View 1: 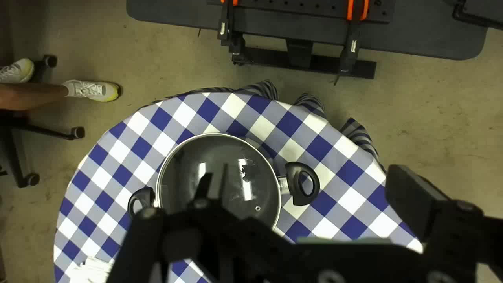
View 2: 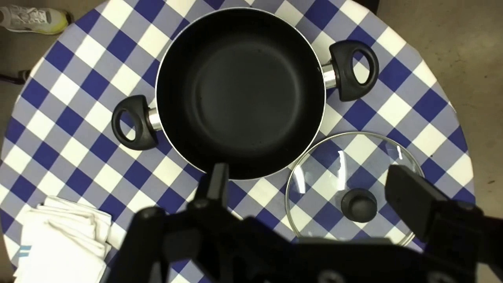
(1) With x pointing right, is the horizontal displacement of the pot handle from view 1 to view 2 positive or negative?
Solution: Negative.
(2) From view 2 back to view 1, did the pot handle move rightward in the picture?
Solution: Yes.
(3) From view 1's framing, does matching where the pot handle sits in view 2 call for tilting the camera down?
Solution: Yes.
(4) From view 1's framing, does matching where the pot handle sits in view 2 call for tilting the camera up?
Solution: No.
